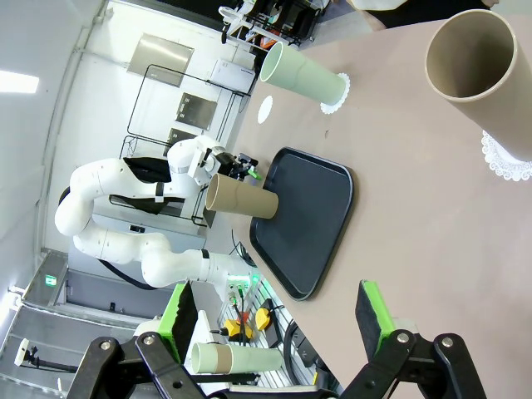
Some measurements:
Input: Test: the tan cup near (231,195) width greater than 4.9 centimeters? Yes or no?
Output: yes
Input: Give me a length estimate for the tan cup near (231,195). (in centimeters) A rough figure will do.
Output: 17
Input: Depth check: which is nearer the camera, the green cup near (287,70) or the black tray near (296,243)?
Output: green cup
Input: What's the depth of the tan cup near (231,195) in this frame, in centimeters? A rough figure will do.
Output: 65
